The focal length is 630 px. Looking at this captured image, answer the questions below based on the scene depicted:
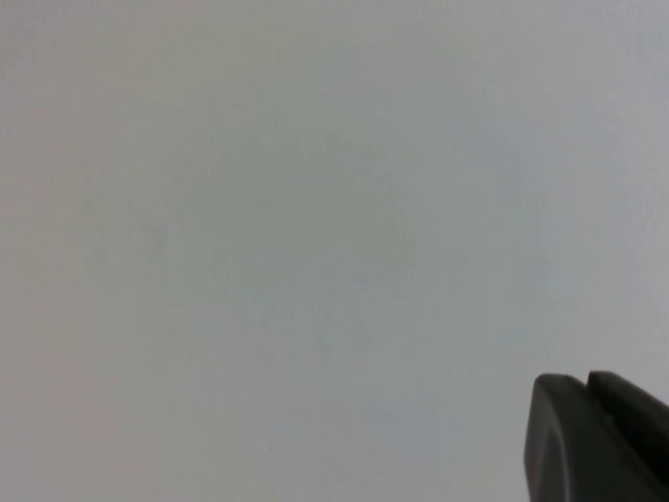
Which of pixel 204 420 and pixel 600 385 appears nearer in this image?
pixel 600 385

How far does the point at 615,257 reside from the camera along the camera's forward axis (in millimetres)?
440

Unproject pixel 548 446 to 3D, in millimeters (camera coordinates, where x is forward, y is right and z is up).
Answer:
(100, 34, -29)

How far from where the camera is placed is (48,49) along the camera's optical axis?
1.319ft

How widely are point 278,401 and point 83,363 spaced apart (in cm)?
13.3

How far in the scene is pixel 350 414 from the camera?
438 mm

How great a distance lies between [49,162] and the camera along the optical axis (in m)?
0.412

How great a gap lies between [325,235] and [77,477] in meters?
0.234

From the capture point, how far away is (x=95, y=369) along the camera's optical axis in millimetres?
426

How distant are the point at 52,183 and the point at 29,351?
113mm

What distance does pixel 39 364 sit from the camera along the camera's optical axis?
16.68 inches

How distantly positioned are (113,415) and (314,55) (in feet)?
0.907

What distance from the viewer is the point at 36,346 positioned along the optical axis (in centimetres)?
42.3

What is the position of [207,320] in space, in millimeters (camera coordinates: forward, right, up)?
(422, -82, -41)

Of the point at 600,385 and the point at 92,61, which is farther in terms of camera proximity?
the point at 92,61

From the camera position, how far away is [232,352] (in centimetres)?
43.2

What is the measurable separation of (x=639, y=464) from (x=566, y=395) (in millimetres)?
20

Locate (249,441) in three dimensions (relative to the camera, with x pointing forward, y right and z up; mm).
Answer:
(436, -56, -126)

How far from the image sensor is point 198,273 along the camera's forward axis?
16.41 inches

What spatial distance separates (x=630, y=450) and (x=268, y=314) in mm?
363

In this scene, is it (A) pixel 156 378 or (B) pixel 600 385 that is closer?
(B) pixel 600 385
